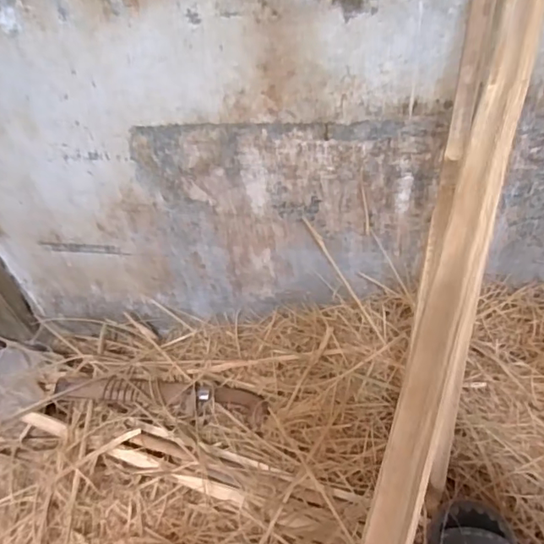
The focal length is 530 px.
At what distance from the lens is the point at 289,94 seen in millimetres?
748

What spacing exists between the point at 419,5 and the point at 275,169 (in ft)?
1.01

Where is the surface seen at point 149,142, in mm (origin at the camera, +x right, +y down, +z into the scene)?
(-192, -202, 850)

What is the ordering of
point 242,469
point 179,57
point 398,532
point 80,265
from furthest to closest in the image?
point 80,265 → point 242,469 → point 179,57 → point 398,532

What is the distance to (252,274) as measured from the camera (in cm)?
102.7

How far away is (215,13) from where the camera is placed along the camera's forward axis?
68.5 cm

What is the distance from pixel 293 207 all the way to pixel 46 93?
40.7cm

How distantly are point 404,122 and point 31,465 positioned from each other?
3.005 feet

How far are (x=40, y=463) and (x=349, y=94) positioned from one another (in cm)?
86.9

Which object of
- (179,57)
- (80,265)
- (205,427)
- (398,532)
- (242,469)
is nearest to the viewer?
(398,532)

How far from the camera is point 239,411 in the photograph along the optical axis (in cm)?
99.4

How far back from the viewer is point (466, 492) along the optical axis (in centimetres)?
80.3

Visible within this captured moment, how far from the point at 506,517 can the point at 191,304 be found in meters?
0.70

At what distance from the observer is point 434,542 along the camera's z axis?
76.4cm

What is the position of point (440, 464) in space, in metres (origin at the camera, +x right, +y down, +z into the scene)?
(0.255, 0.291, 0.770)

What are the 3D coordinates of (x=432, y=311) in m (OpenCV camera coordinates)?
(0.086, 0.021, 0.275)

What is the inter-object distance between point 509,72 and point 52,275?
1048 millimetres

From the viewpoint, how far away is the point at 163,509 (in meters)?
0.92

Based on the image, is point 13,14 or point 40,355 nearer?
point 13,14

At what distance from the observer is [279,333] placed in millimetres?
1053

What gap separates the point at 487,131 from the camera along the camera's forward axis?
0.29m

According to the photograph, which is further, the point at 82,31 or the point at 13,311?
the point at 13,311

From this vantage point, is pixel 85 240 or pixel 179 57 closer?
pixel 179 57
